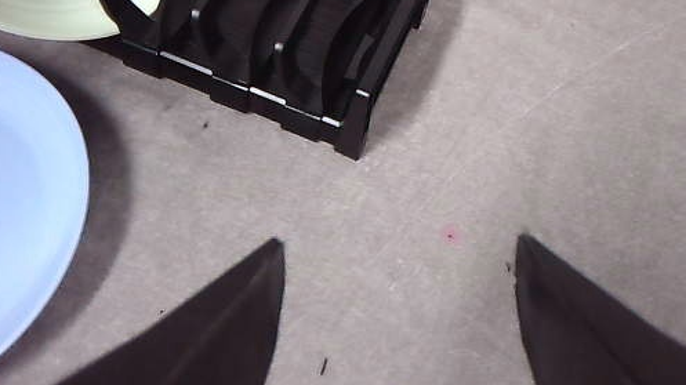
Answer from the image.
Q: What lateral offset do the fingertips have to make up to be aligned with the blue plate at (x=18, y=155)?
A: left: 21.0 centimeters
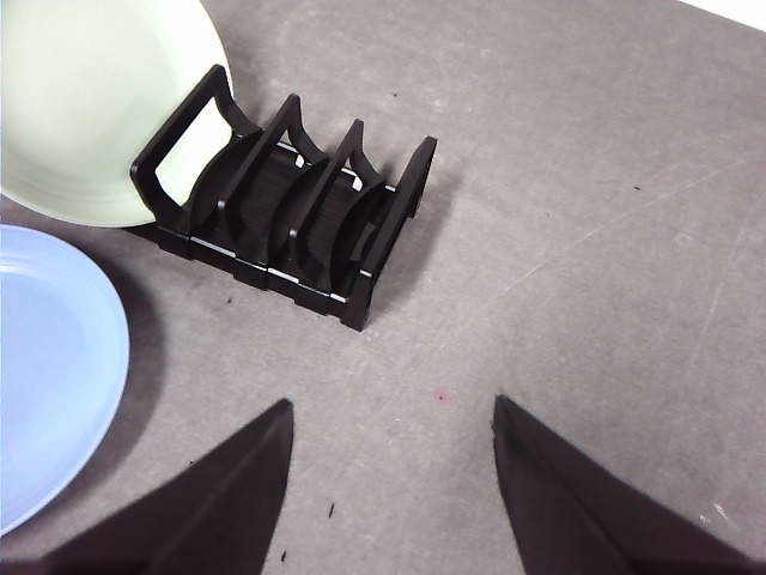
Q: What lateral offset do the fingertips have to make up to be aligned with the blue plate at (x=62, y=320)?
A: left: 21.1 centimeters
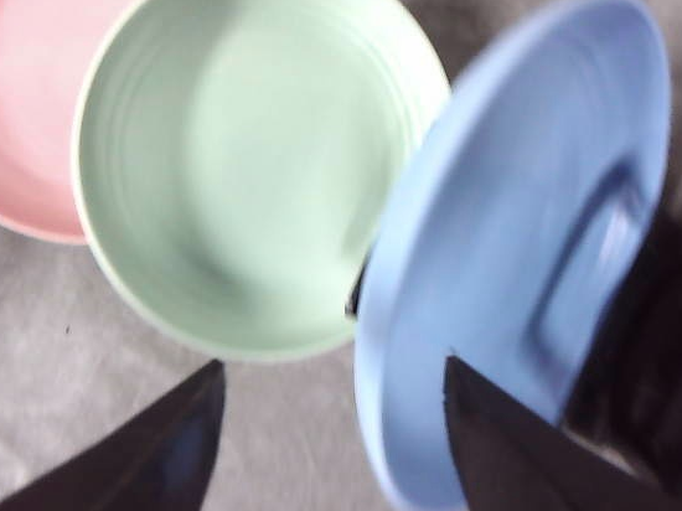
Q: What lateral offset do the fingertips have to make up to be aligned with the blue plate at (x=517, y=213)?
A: right: 7.3 centimeters
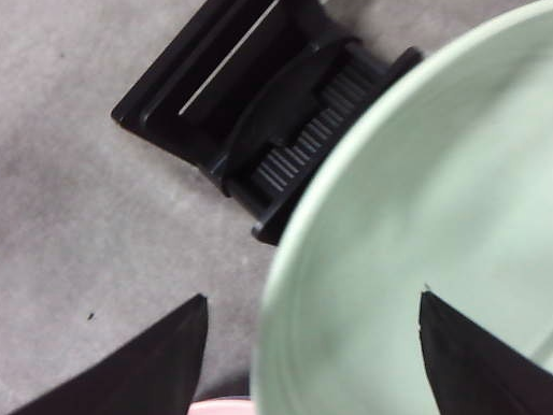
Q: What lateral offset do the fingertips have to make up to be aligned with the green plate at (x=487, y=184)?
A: right: 5.8 centimeters
